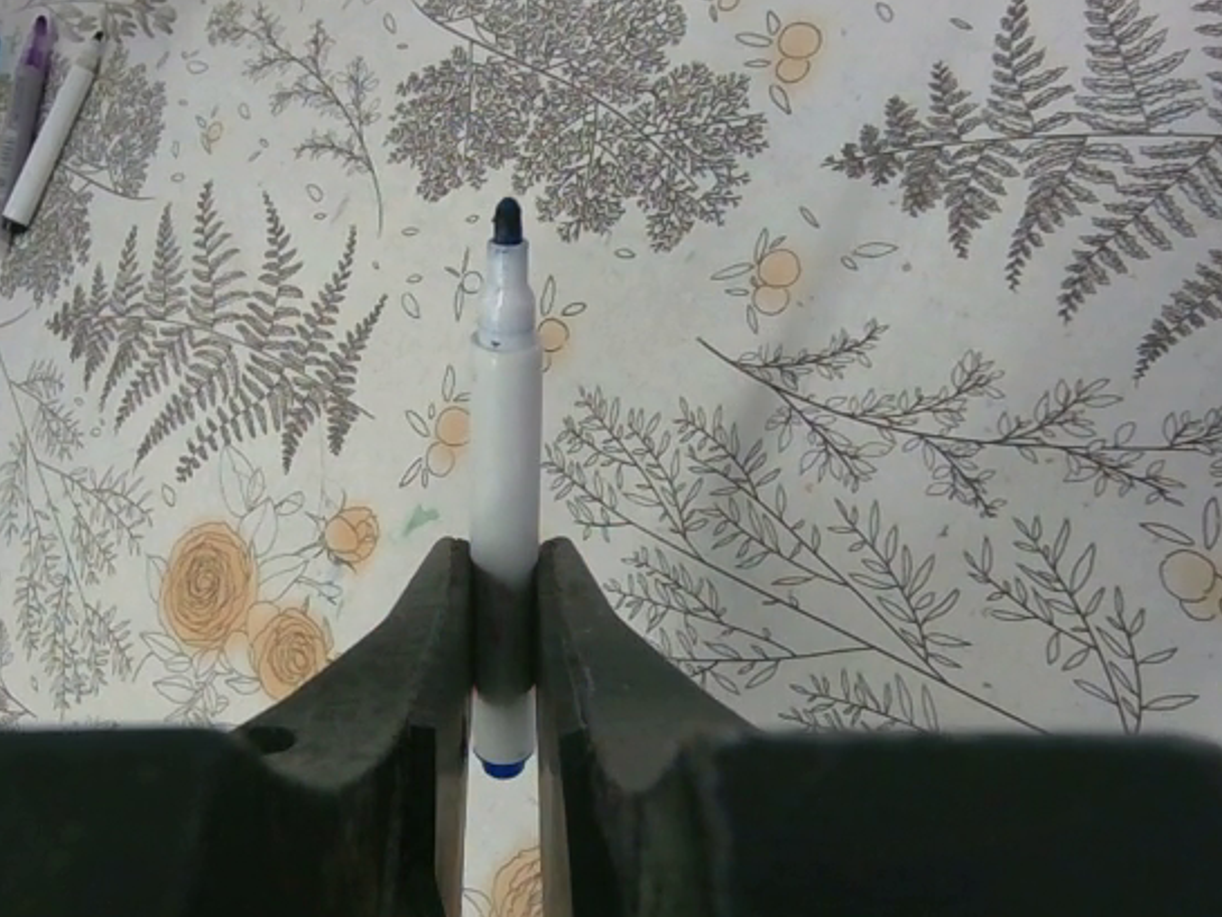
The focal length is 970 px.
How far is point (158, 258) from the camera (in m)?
0.341
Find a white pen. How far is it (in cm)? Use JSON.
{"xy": [34, 178], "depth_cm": 37.8}
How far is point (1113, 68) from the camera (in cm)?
20.5
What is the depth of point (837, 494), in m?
0.215
